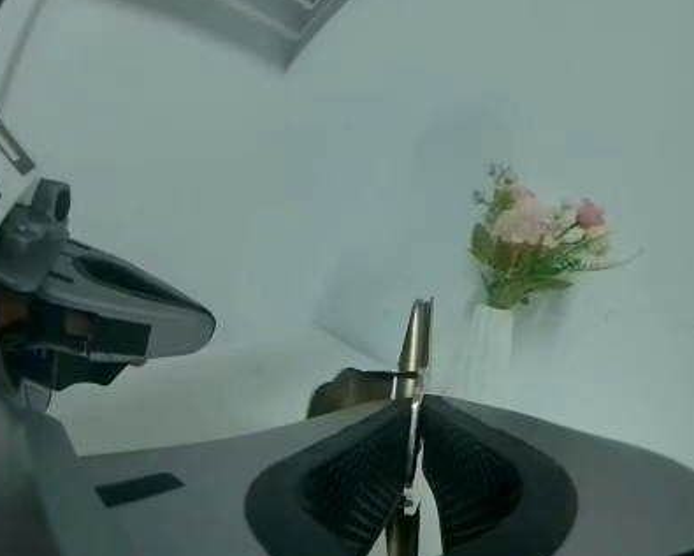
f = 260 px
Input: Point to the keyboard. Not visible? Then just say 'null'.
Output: null
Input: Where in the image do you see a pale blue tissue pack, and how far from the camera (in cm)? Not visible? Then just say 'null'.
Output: null
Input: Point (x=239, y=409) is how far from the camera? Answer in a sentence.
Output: That's 37.6 cm.
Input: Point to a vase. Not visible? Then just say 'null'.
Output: (x=487, y=335)
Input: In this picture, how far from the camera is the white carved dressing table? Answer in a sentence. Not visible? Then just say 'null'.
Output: null
